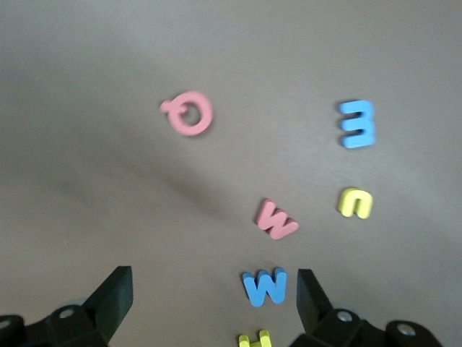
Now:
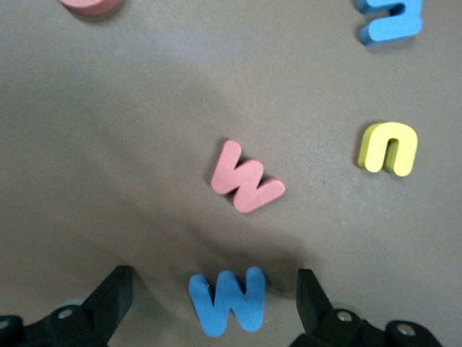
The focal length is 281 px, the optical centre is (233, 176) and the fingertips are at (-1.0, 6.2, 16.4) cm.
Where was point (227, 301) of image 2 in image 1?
[264, 287]
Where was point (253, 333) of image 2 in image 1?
[279, 305]
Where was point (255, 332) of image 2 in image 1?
[280, 304]
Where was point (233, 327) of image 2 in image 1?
[268, 301]
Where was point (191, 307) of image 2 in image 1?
[244, 290]
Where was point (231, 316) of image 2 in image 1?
[266, 295]
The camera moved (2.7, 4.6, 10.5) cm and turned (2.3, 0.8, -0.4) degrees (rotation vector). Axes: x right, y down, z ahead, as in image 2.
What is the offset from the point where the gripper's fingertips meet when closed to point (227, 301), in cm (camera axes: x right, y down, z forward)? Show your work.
In image 1: (264, 287)
Lens distortion: small
With the camera's turn undone = (264, 287) rotated by (-2.3, -0.8, 0.4) degrees = (260, 300)
Parallax in x = 260 − 227 = 33 px
Pixels from centre = 260 − 233 = 27 px
Depth = (focal length × move right − pixels from centre × move ahead) ÷ parallax = (281 × 2.7 − 27 × 10.5) ÷ 33 = (758.7 − 283.5) ÷ 33 = 475.2 ÷ 33 = 14.4 cm
Right of the camera = (x − centre x) × depth ÷ focal length = (227 − 233) × 14.4 ÷ 281 = -0.3 cm
Down from the camera = (y − centre y) × depth ÷ focal length = (301 − 176) × 14.4 ÷ 281 = 6.4 cm
Offset = (right, down, depth) − fingertips = (-0.3, 6.4, 14.4) − (-1.0, 6.2, 16.4) = (0.7, 0.2, -2.0) cm
Between the fingers? yes
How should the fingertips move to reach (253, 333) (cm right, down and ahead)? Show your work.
In image 1: (279, 305)
Lens distortion: small
With the camera's turn undone = (279, 305) rotated by (-2.3, -0.8, 0.4) degrees = (275, 319)
Parallax in x = 275 − 253 = 22 px
Pixels from centre = 275 − 233 = 42 px
Depth = (focal length × move right − pixels from centre × move ahead) ÷ parallax = (281 × 2.7 − 42 × 10.5) ÷ 22 = (758.7 − 441) ÷ 22 = 317.7 ÷ 22 = 14.4 cm
Right of the camera = (x − centre x) × depth ÷ focal length = (253 − 233) × 14.4 ÷ 281 = 1.0 cm
Down from the camera = (y − centre y) × depth ÷ focal length = (333 − 176) × 14.4 ÷ 281 = 8.0 cm
Offset = (right, down, depth) − fingertips = (1.0, 8.0, 14.4) − (-1.0, 6.2, 16.4) = (2.0, 1.8, -2.0) cm
Between the fingers? no
